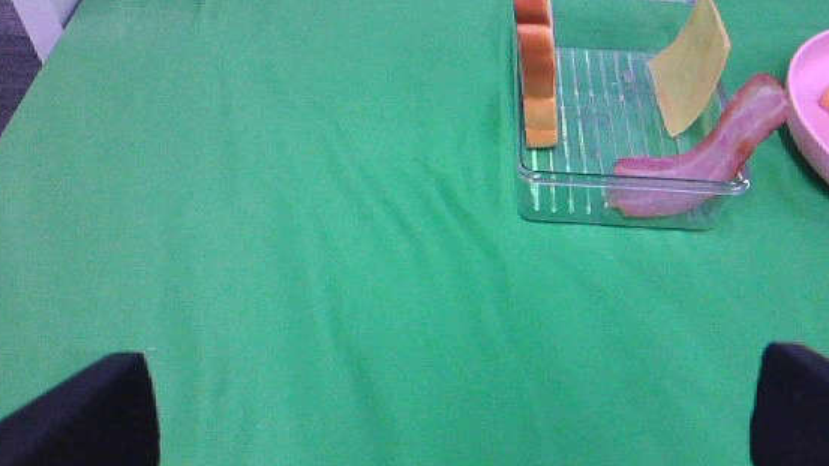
What translation, sideways and vertical only, points the jaws at the bread at (532, 20)?
5.0cm to the right; 2.1cm up
Moving forward 80cm along where it's aimed, does the hand stay short of the bread at (532, 20)?
No
